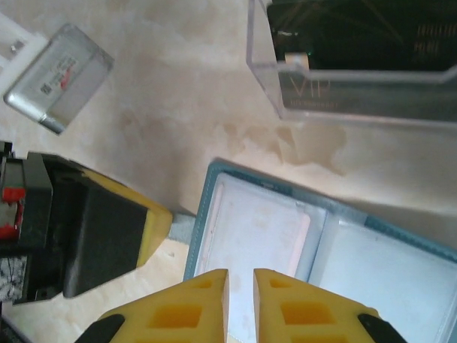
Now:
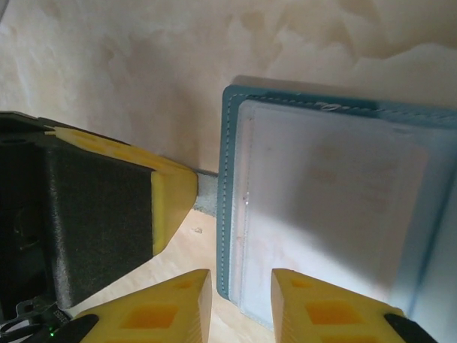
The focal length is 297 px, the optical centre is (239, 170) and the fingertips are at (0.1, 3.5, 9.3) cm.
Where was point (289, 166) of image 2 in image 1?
[242, 215]
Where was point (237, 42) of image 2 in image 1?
[219, 138]
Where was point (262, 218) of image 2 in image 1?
[221, 246]
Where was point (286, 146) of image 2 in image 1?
[241, 203]
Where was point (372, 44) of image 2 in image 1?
[290, 157]
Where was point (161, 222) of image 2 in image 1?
[146, 245]
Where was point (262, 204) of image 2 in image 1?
[223, 237]
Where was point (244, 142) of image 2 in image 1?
[217, 197]
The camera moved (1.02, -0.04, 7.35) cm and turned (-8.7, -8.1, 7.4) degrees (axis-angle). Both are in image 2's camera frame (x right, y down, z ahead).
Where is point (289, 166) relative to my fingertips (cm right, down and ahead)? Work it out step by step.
Same point in image 1: (242, 215)
Lens distortion: small
With the camera's turn undone = (242, 215) rotated by (8.7, 8.1, -7.4) degrees = (287, 166)
Disparity in x = 287 - 289 = -2 px, too small to triangulate
Estimated depth ~ 10.7 cm
Right of the camera = (x - centre x) * depth / focal length = (289 - 239) * 10.7 / 297 = 1.8 cm
Down from the camera = (y - centre y) * depth / focal length = (166 - 170) * 10.7 / 297 = -0.1 cm
From the fingertips = (right, down, depth) - fingertips = (1.8, -0.1, 10.7) - (0.1, 3.5, 9.3) = (1.7, -3.6, 1.4) cm
Between the fingers? no
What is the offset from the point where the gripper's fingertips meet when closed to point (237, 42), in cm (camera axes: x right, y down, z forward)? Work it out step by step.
Same point in image 1: (219, 138)
Lens distortion: small
With the camera's turn undone = (219, 138) rotated by (8.7, 8.1, -7.4) degrees = (254, 92)
Disparity in y = 92 - 42 = 50 px
Pixels from centre = 92 - 170 = -78 px
Depth = (focal length * move down - pixels from centre * move ahead) / disparity = (297 * (-0.04) - (-78) * 7.35) / 50 = (-11.88 - (-573.3)) / 50 = 561.42 / 50 = 11.2 cm
Right of the camera = (x - centre x) * depth / focal length = (237 - 239) * 11.2 / 297 = -0.1 cm
Down from the camera = (y - centre y) * depth / focal length = (42 - 170) * 11.2 / 297 = -4.8 cm
From the fingertips = (right, down, depth) - fingertips = (-0.1, -4.8, 11.2) - (0.1, 3.5, 9.3) = (-0.2, -8.3, 1.9) cm
Between the fingers? no
